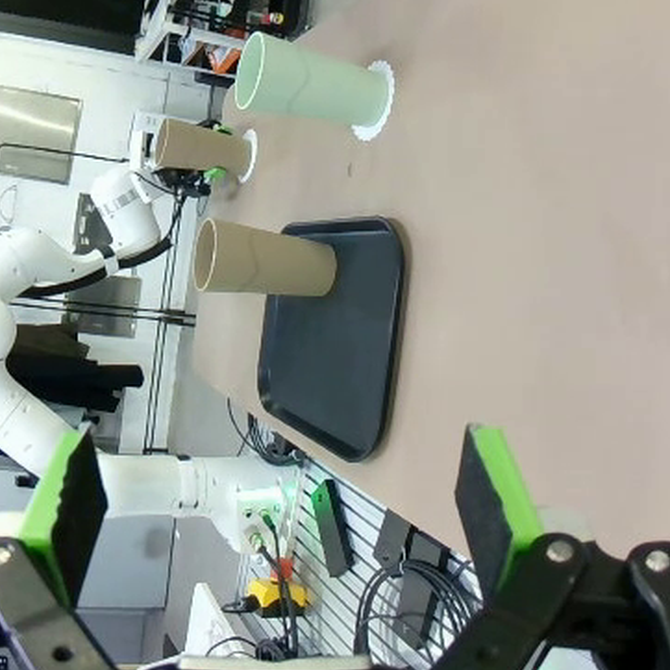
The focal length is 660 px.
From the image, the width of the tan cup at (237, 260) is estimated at 7 centimetres.
